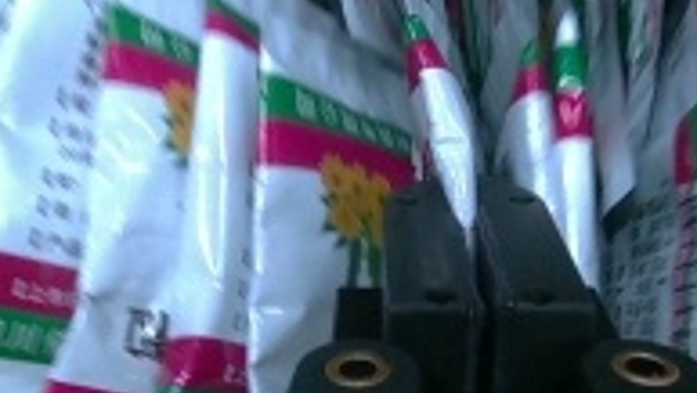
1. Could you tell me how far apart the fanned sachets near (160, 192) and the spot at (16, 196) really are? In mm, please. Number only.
19
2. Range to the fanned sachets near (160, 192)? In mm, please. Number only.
113
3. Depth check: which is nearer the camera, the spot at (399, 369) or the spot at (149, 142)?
spot at (399, 369)
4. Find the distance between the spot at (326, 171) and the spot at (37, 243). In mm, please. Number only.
41
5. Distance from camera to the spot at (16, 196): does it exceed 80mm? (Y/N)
Y
